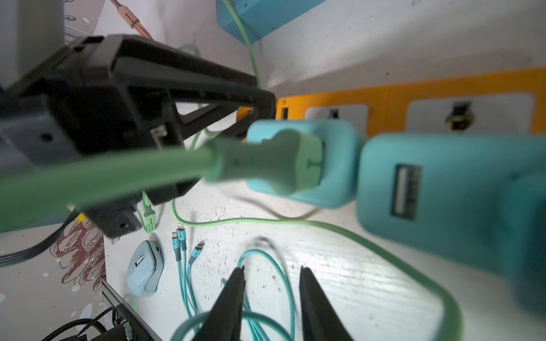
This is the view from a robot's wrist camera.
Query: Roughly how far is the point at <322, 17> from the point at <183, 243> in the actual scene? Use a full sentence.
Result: distance from the point at <322, 17> to the point at <183, 243> is roughly 26.1 centimeters
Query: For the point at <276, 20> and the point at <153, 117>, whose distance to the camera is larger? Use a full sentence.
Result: Of the point at <276, 20> and the point at <153, 117>, the camera is farther from the point at <276, 20>.
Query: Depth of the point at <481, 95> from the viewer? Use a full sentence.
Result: The point at <481, 95> lies at roughly 6.8 centimeters from the camera.
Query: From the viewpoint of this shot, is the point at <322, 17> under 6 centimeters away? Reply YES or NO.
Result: NO
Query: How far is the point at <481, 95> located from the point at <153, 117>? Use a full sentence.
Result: Between the point at <481, 95> and the point at <153, 117>, the distance is 12.7 centimeters.
